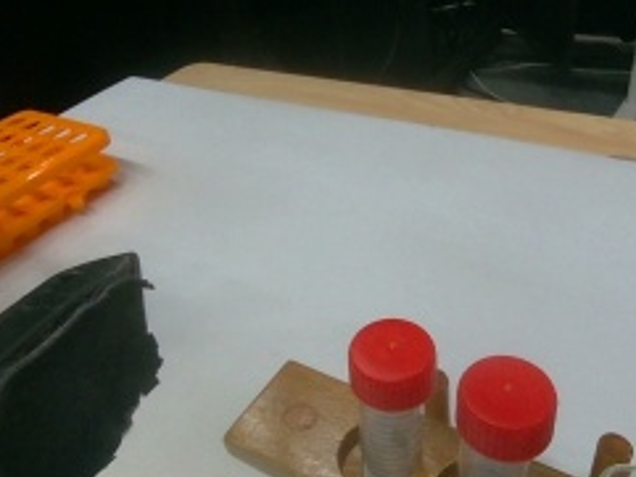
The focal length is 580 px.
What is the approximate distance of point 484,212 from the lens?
37.9 cm

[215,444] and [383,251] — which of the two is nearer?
[215,444]

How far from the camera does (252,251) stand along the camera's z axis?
389mm

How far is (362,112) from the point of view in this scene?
566mm

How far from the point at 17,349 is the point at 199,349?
10.57 inches

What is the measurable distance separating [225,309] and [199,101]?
325mm

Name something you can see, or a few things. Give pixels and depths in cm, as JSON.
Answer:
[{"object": "wooden rack", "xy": [296, 425], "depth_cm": 17.4}]

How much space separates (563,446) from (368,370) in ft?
0.518

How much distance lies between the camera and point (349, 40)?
5.459 feet

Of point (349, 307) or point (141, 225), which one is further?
point (141, 225)

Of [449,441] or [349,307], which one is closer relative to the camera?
[449,441]

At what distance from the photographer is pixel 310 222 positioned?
1.322 feet

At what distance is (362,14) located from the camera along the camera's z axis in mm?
1553

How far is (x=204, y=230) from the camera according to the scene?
16.46 inches

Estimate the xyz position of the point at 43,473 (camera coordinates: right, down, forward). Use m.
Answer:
(-0.031, 0.027, 0.067)

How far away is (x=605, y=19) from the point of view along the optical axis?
1.944 meters

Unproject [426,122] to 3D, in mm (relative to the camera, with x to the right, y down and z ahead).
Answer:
(101, -108, 528)

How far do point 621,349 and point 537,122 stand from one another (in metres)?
0.276
